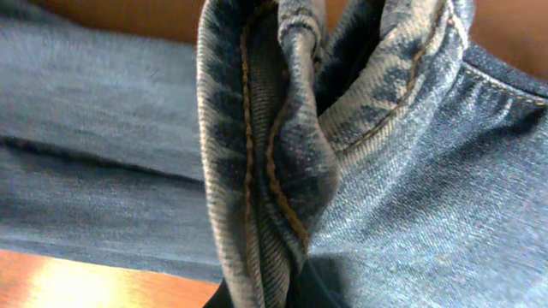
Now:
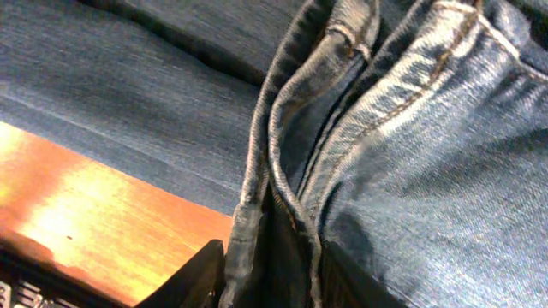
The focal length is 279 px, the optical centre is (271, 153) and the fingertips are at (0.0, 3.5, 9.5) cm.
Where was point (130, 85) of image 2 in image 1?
[8, 194]
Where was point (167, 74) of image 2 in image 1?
[30, 179]
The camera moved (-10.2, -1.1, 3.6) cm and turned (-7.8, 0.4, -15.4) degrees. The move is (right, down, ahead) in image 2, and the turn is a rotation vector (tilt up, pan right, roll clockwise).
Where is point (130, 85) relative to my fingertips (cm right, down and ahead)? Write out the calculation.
Match in image 1: (8, 194)
Lens distortion: small
Corrected for the turn = (8, 194) rotated by (7.8, -0.4, 15.4) degrees = (6, 84)
Shift in x = 6 − 130 = -124 px
Pixels from centre = 6 − 271 = -265 px
Depth = (focal length × move right − pixels from centre × move ahead) / shift = (279 × (-10.2) − (-265) × 3.6) / (-124) = (-2845.8 − (-954)) / (-124) = -1891.8 / (-124) = 15.3 cm
Right of the camera = (x − centre x) × depth / focal length = (130 − 271) × 15.3 / 279 = -7.7 cm
Down from the camera = (y − centre y) × depth / focal length = (85 − 153) × 15.3 / 279 = -3.7 cm
From the fingertips = (right, down, depth) − fingertips = (-7.7, -3.7, 15.3) − (0.0, 3.5, 9.5) = (-7.7, -7.2, 5.8) cm
Between the fingers? no
